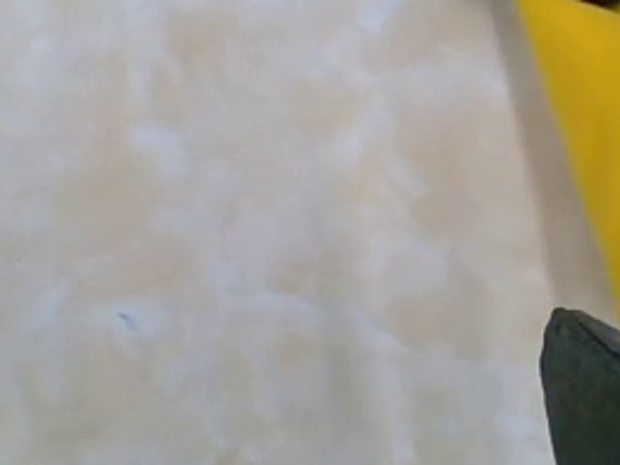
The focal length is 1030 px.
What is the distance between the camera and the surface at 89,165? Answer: About 0.339 m
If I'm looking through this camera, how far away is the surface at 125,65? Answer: About 0.347 m
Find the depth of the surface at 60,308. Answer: About 0.326 m
